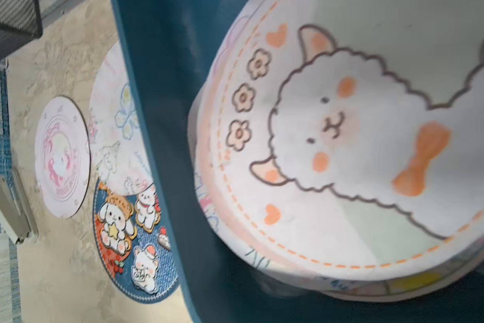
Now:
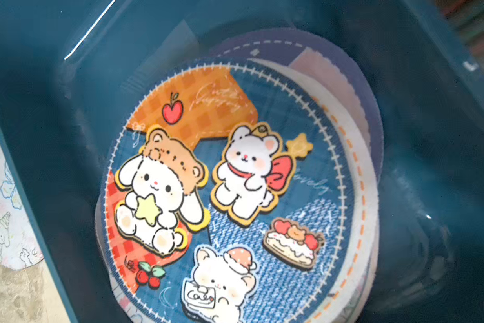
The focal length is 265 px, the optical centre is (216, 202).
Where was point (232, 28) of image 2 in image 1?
out of view
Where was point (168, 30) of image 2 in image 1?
out of view
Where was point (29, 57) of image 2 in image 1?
out of view
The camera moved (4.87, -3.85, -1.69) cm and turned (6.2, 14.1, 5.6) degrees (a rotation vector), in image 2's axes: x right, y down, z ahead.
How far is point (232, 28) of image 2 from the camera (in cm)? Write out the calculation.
In image 1: out of view, so can't triangulate
Depth ≈ 21.9 cm
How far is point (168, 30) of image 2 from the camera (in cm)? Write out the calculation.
In image 1: out of view, so can't triangulate
Depth ≈ 23.9 cm
